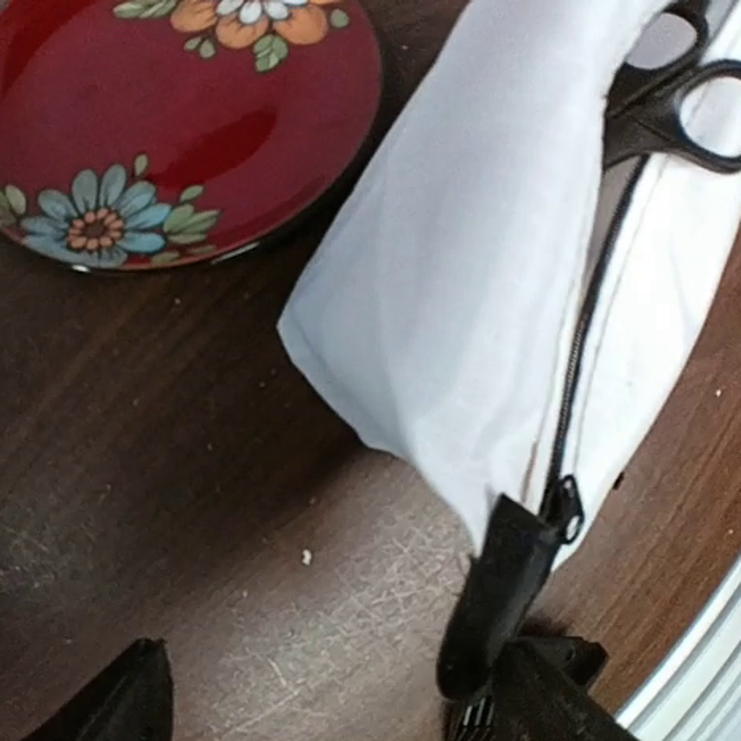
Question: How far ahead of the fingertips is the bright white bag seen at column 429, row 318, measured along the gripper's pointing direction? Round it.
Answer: 3 cm

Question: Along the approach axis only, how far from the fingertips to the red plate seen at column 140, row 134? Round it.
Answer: 12 cm

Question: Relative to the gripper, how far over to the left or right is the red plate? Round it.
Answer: Left: 7 cm

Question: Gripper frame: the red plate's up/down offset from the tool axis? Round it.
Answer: Up: 10 cm

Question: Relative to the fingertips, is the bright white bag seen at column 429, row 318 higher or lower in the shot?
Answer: Higher

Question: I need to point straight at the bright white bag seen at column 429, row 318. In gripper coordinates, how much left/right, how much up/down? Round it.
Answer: Right: 2 cm, then up: 6 cm

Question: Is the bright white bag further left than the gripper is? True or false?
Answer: False

